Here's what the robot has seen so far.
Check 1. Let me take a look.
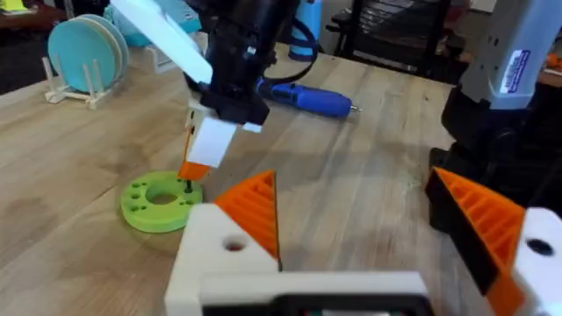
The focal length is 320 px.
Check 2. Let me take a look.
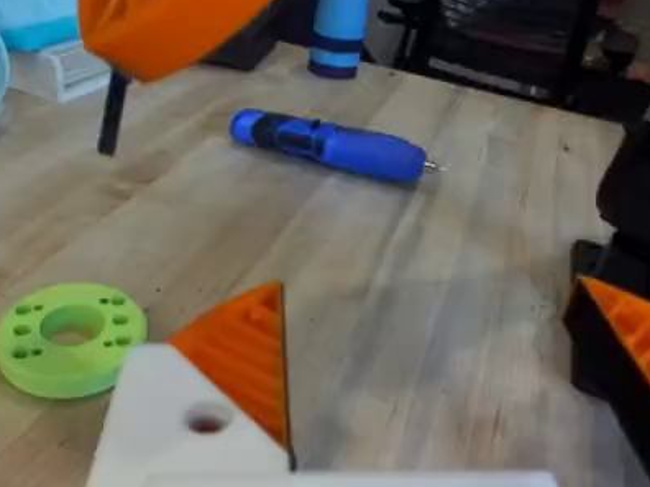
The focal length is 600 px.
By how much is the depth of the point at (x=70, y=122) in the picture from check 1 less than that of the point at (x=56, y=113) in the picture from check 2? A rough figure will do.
146mm
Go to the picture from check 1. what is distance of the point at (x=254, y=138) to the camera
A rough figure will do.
approximately 530mm
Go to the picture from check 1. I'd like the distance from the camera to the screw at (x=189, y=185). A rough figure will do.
approximately 387mm
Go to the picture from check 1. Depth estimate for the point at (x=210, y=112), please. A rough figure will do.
approximately 286mm
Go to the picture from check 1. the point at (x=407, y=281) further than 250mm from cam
no
